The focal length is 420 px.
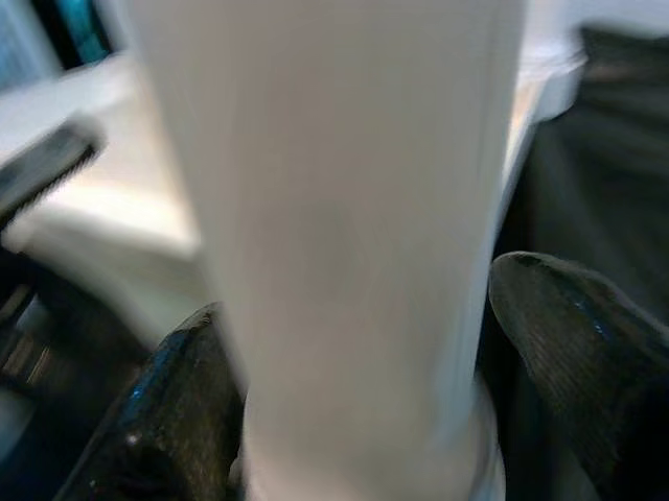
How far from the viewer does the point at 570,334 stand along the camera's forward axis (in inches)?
2.77

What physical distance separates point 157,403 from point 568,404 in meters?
0.065

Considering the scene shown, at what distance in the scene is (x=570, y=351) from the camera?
70 millimetres

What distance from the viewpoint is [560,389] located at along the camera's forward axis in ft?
0.234

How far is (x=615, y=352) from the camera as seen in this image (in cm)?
6.3

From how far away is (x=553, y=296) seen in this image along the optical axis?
0.248ft

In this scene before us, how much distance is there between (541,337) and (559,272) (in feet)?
0.041

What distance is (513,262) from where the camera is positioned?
0.088 m

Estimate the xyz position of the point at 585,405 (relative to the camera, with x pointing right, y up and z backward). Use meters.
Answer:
(0.039, -0.025, -0.066)

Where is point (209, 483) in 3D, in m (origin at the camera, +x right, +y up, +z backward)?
(-0.018, -0.035, -0.061)

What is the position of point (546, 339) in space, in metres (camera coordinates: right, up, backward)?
(0.038, -0.017, -0.075)

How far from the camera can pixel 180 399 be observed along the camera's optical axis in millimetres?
65

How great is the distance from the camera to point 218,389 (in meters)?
0.072

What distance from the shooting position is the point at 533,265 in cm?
8.4
